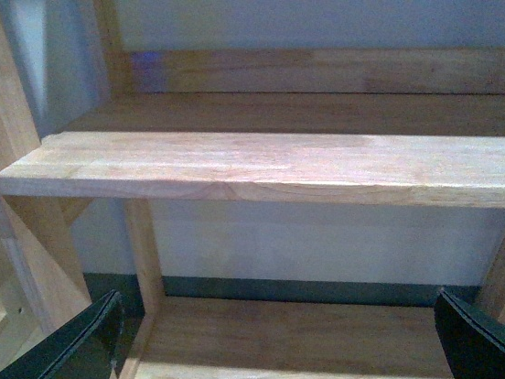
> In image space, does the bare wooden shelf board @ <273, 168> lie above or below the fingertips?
In the photo, the bare wooden shelf board @ <273, 168> is above the fingertips.
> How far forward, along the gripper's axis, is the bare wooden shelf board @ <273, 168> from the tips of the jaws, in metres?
About 0.191 metres, forward only.
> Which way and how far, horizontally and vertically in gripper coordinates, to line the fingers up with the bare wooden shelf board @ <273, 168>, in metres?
Go 0.013 metres to the right and 0.035 metres down.
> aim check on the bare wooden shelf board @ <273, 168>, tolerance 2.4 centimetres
no
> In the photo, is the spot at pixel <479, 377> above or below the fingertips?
The spot at pixel <479, 377> appears below the fingertips in the photo.
